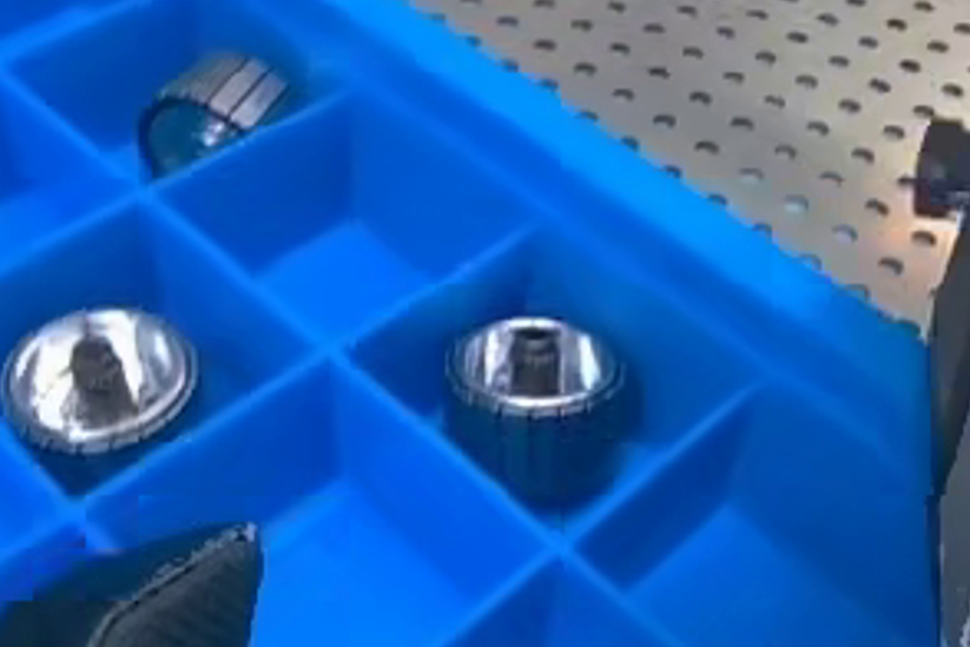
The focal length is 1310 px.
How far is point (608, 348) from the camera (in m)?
0.245
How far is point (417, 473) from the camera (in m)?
0.223
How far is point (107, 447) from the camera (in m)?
0.224
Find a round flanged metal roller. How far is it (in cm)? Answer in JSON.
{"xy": [536, 391], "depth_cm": 23.5}
